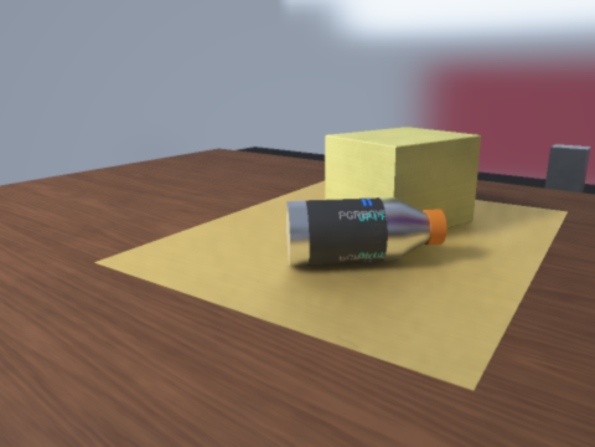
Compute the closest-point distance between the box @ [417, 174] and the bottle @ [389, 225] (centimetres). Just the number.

1

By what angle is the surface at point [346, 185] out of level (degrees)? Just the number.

90

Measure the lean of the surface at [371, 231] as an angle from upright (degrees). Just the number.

16

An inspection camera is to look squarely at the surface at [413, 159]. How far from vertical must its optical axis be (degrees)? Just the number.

90

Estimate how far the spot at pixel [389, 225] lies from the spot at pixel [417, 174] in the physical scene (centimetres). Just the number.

9

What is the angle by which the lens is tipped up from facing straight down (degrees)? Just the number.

73

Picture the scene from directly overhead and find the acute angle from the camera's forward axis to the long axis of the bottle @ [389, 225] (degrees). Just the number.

86

